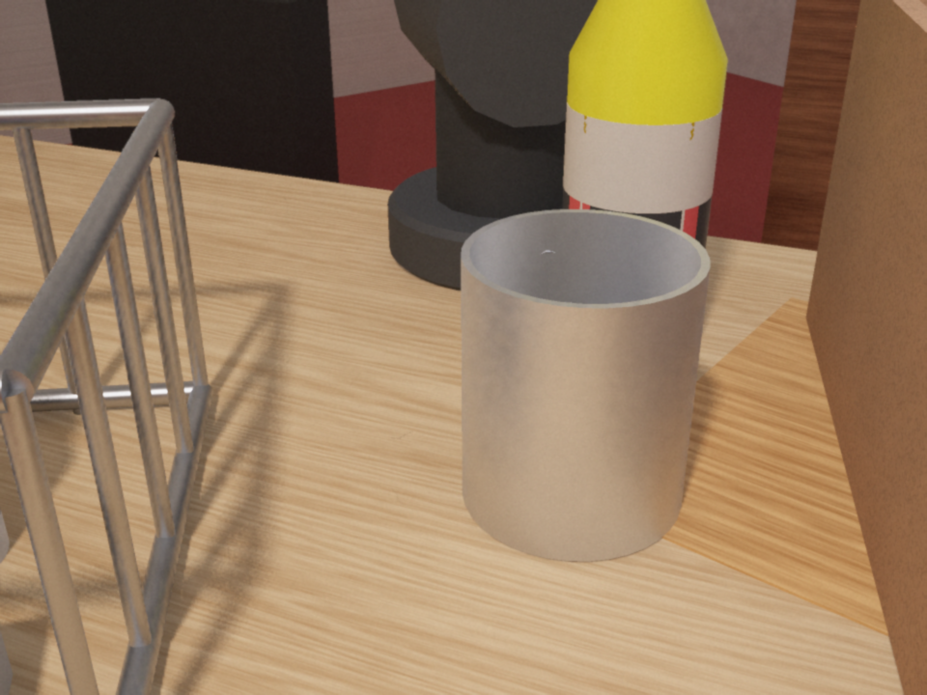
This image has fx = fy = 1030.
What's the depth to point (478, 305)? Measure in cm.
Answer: 34.4
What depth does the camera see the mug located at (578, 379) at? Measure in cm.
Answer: 33.3
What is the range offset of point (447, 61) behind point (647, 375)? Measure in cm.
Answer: 16.6
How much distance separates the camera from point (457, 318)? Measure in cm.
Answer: 54.1
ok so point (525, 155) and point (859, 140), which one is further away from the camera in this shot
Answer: point (525, 155)
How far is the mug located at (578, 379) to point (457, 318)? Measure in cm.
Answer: 21.3
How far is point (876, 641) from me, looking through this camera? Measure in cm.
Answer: 33.6
